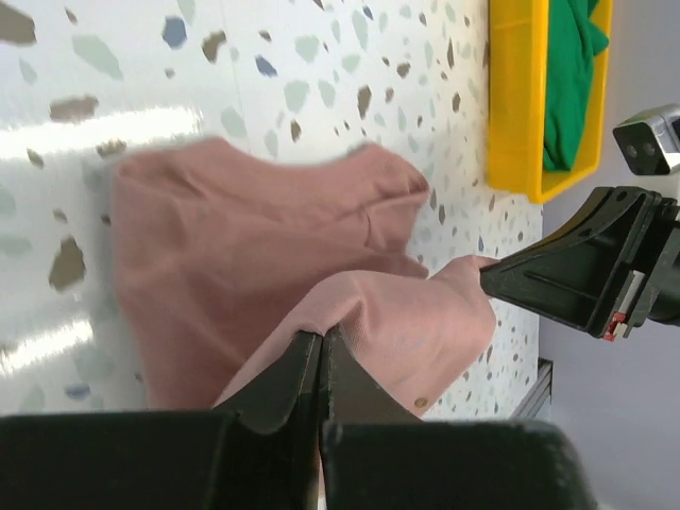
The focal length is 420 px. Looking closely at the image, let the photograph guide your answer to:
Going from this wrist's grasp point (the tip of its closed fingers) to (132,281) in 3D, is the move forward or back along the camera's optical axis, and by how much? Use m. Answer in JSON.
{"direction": "forward", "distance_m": 0.055}

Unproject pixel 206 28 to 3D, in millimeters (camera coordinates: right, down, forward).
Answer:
(-76, -125, 222)

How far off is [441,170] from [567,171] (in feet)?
0.799

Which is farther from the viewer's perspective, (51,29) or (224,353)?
(224,353)

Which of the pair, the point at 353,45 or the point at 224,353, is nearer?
the point at 224,353

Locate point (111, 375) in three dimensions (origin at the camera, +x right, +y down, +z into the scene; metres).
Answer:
(-0.122, 0.061, 0.213)

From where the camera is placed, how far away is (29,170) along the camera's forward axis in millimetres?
176

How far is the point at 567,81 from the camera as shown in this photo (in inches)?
19.18

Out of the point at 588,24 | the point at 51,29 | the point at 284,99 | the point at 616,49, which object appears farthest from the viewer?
the point at 616,49

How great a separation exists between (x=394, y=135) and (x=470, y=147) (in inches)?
5.28

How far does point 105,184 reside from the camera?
0.650 ft

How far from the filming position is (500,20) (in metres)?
0.425

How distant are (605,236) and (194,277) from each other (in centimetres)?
25.8

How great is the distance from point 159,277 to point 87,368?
0.184 feet

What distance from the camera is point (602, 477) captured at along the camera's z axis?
2.597ft

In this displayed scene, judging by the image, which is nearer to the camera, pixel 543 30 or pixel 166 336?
pixel 166 336

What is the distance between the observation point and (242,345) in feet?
0.819

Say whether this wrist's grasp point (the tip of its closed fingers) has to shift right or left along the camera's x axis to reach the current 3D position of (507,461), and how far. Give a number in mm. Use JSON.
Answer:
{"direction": "right", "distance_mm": 20}

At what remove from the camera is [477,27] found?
42.4 centimetres

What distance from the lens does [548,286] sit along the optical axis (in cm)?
28.5

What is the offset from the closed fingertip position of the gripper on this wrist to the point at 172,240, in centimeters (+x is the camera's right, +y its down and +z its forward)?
(-8.4, -3.4, 6.9)

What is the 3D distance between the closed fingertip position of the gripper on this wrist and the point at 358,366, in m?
0.050

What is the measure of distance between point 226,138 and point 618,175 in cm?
59.7

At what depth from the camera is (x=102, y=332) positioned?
0.680 feet

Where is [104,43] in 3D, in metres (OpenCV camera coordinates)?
(-0.112, -0.100, 0.189)

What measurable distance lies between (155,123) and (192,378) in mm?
139

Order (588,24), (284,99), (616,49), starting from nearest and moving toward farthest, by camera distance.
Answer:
(284,99), (588,24), (616,49)
